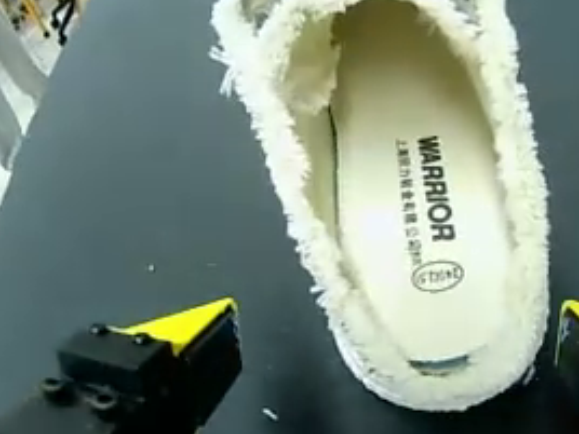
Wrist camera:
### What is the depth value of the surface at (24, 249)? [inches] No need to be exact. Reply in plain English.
The estimated depth of the surface at (24, 249) from the camera is 10 inches.

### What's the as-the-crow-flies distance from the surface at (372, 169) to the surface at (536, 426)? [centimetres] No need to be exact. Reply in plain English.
The Euclidean distance from the surface at (372, 169) to the surface at (536, 426) measures 12 centimetres.

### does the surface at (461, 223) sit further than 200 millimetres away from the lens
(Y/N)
N.

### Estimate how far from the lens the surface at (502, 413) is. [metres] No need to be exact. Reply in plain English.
From the viewpoint of this photo, the surface at (502, 413) is 0.14 metres away.

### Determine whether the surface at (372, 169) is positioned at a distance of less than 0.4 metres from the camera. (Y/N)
Y.

